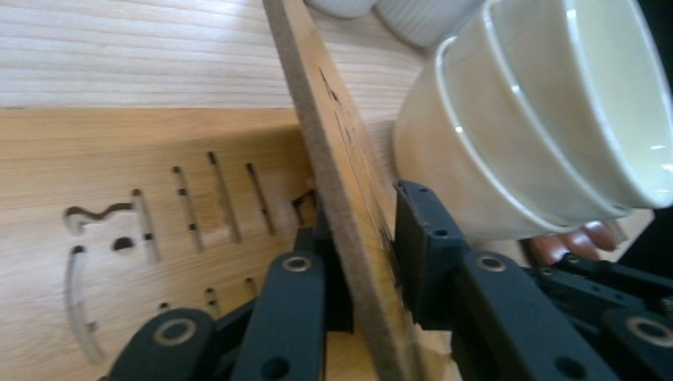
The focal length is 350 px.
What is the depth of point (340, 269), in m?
0.081
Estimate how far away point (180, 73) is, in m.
0.162
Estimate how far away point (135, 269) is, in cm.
11.4
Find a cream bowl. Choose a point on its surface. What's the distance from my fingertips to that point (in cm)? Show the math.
Where the fingertips would meet: at (366, 212), depth ≈ 11.4 cm
Cream bowl: at (519, 153), depth ≈ 13.9 cm
Ahead = object depth - fingertip depth = 13.9 - 11.4 = 2.5 cm
Right of the fingertips ≈ 6.4 cm
Down from the fingertips ≈ -2.2 cm
Straight-line distance = sqrt(ahead^2 + right^2 + down^2) = sqrt(2.5^2 + 6.4^2 + (-2.2)^2) = 7.2 cm
